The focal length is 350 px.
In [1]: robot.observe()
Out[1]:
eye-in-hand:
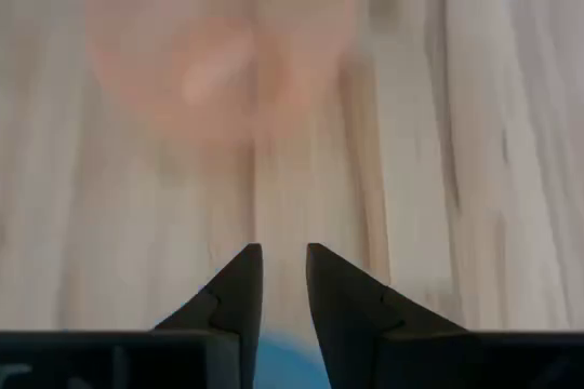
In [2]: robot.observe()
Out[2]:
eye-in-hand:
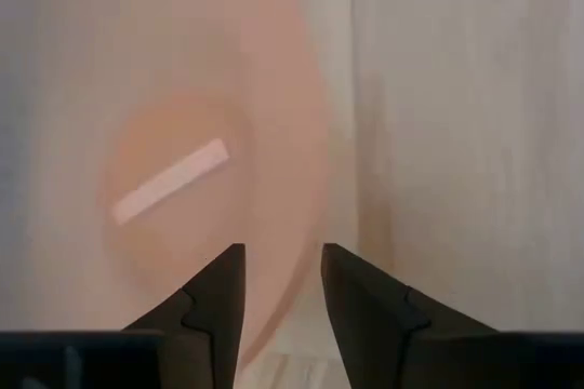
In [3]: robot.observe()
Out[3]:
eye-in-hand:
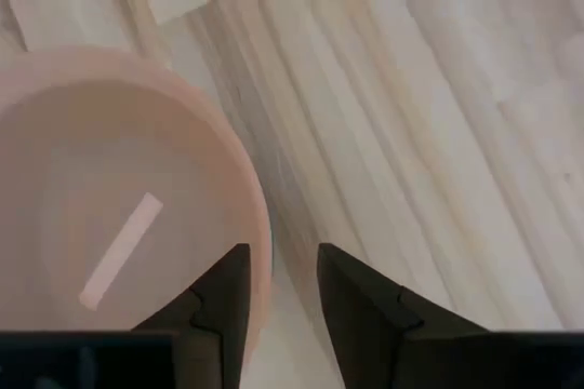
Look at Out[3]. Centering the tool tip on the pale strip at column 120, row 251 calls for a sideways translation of 9.8 cm to the left.
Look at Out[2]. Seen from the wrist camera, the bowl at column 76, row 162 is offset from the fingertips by 11.5 cm to the left.
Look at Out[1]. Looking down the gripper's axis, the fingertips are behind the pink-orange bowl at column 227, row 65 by 22.0 cm.
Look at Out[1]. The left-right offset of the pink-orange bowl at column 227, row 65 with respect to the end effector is 3.6 cm to the left.
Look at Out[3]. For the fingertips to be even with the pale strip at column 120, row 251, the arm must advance 10.0 cm.
